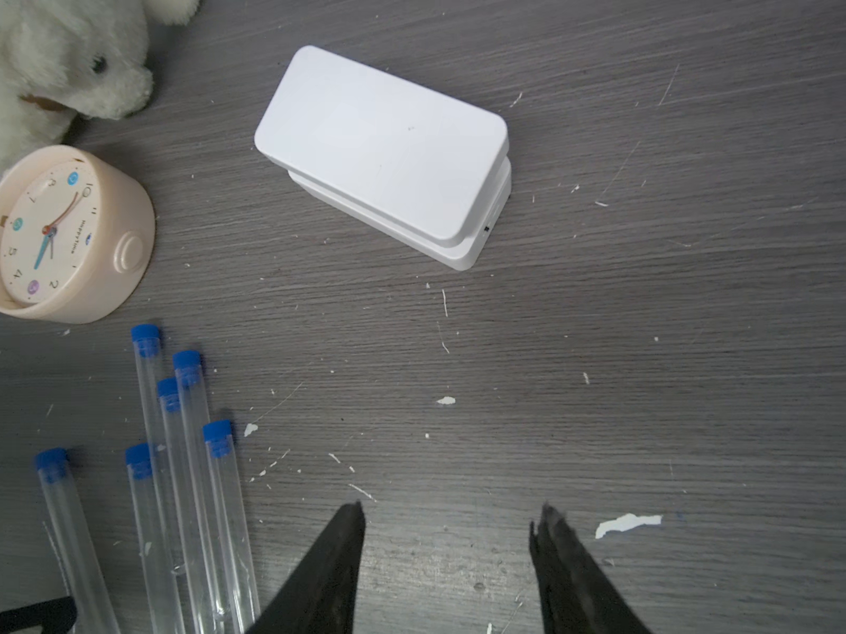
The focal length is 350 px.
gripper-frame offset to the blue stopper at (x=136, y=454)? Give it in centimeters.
22.0 centimeters left, 9.6 centimeters down, 11.2 centimeters forward
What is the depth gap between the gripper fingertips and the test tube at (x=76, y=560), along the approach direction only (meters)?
0.086 meters
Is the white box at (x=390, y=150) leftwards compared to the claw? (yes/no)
yes
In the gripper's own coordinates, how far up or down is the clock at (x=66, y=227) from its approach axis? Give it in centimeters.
2.9 centimeters up
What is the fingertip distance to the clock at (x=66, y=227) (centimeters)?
34.7 centimeters
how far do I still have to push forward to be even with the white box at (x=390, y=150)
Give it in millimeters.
139 millimeters
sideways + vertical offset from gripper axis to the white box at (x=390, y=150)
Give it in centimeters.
3.8 centimeters left, 7.9 centimeters up
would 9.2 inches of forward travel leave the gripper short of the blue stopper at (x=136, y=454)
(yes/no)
no
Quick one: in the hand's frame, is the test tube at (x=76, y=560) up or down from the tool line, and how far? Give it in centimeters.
16.2 centimeters down
